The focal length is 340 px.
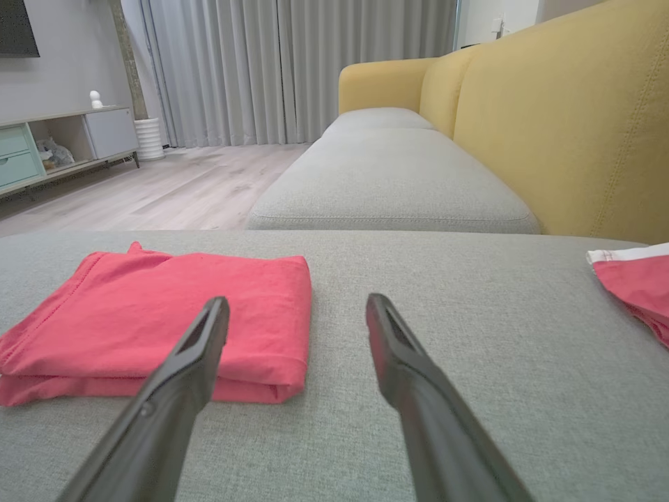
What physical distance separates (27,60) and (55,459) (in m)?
3.083

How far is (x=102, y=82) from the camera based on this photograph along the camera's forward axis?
9.137 feet

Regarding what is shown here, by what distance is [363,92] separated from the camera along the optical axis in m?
2.675

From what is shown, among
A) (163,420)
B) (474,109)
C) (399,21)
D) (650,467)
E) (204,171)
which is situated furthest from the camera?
(399,21)

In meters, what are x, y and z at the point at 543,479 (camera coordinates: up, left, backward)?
(-0.112, -0.103, -0.169)

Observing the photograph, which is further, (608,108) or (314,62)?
(314,62)

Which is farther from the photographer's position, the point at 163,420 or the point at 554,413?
the point at 554,413

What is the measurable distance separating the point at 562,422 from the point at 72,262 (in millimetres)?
484

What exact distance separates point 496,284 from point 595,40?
0.514 m

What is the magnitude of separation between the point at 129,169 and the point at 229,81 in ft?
4.640

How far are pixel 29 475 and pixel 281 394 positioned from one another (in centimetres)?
14.8

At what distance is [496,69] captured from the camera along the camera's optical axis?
1.044 metres

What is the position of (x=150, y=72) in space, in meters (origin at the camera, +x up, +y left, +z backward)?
(1.872, 1.926, -3.497)

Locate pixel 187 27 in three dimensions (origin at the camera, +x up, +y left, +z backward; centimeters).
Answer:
(219.3, 143.6, -333.7)

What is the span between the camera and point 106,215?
1.729m

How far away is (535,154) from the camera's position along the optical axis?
73.6 cm

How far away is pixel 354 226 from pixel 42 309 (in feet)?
1.611

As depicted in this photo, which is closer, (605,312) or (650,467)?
(650,467)

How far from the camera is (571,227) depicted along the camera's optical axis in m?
0.606

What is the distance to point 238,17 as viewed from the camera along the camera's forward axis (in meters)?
3.279

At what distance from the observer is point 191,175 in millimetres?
2481

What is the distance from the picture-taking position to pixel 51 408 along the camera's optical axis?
19.2 cm

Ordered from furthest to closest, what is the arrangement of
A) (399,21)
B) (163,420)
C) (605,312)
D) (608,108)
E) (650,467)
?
(399,21)
(608,108)
(605,312)
(650,467)
(163,420)
